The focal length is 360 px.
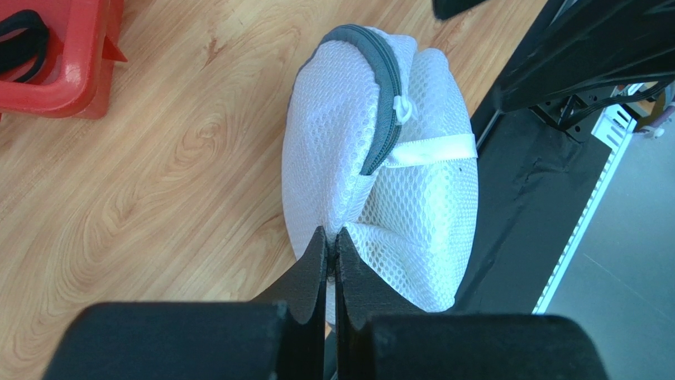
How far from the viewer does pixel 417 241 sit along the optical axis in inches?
6.05

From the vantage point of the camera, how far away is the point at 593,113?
35.2 centimetres

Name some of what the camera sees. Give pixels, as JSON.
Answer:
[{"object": "grey zipper band", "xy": [387, 78]}]

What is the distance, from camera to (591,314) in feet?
1.104

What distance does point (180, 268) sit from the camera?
10.13 inches

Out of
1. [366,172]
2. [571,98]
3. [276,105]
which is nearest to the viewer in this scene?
[366,172]

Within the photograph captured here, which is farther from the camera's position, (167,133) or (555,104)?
(555,104)

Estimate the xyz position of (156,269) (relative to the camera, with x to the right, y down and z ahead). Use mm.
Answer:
(-128, 56, 253)

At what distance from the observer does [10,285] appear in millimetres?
231

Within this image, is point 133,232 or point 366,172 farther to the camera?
point 133,232

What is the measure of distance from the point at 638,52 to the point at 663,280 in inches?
15.15

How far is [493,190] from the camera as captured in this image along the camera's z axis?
0.325m

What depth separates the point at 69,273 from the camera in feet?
0.787

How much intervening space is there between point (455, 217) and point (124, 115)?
0.237 metres

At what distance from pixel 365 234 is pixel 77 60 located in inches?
6.73

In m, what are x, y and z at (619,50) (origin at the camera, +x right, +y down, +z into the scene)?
(0.072, -0.036, 0.092)

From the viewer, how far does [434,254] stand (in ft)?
0.502

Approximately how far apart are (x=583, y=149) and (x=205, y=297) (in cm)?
36.6
